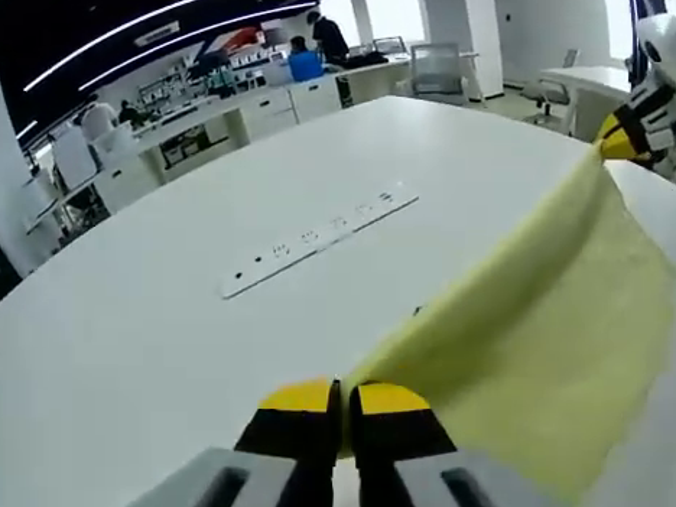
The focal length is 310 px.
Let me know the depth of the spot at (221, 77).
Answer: Somewhere near 15.5 ft.
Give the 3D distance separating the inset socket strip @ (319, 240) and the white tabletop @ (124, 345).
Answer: Just about 1.0 ft.
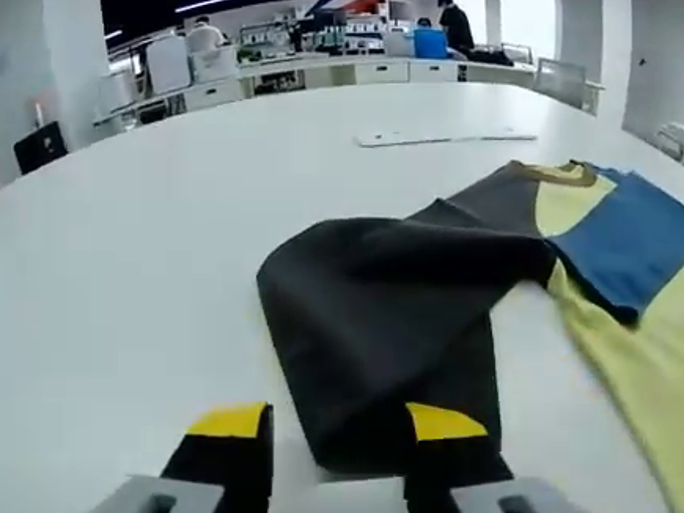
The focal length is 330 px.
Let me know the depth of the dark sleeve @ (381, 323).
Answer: Somewhere near 0.5 ft.
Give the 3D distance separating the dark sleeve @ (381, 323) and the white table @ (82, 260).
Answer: Just about 1.0 ft.
